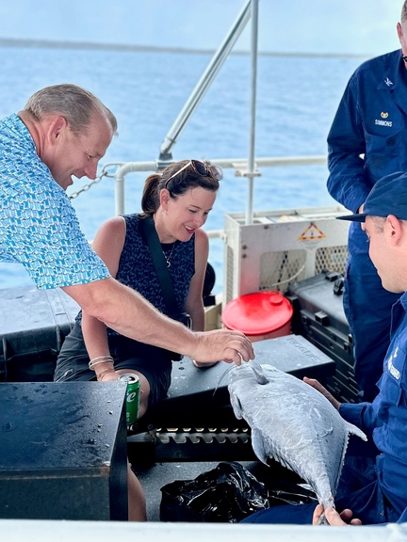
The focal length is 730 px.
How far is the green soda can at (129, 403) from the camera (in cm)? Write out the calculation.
Edges: (126, 373), (133, 424)
Physical span ≈ 15.8 cm
Span in pixels = sqrt((133 - 126)^2 + (424 - 373)^2) = 51 px
Distance = focal length * physical span / span in pixels = 730 * 15.8 / 51 = 226.2 cm
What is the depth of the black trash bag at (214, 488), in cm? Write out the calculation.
Edges: (161, 492), (266, 492)
Physical span ≈ 30.0 cm
Span in pixels = 266 - 161 = 105 px
Distance = focal length * physical span / span in pixels = 730 * 30.0 / 105 = 208.6 cm
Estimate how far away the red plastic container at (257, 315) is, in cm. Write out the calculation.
Edges: (221, 316), (292, 315)
Physical span ≈ 36.7 cm
Span in pixels = sqrt((292 - 221)^2 + (316 - 315)^2) = 71 px
Distance = focal length * physical span / span in pixels = 730 * 36.7 / 71 = 377.3 cm
